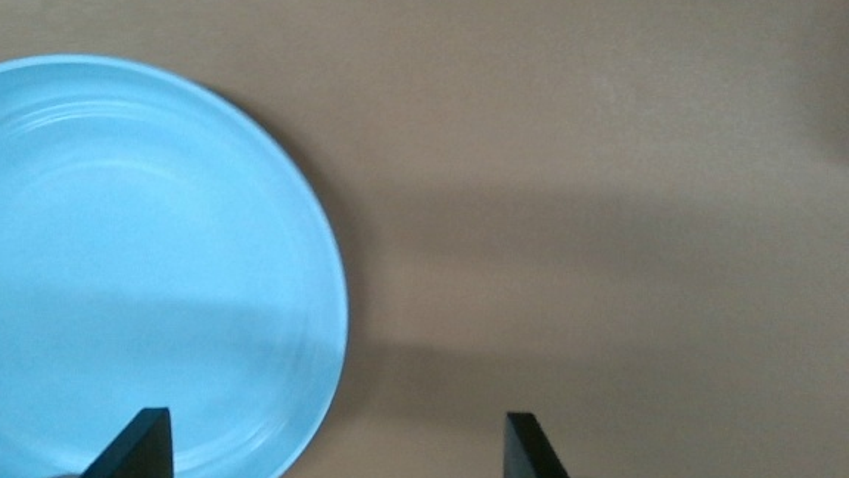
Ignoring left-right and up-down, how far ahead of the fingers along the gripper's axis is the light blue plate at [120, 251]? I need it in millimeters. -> 73 millimeters
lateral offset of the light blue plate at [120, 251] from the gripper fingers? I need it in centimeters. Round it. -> Left: 9 centimeters
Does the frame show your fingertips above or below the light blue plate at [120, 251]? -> Below
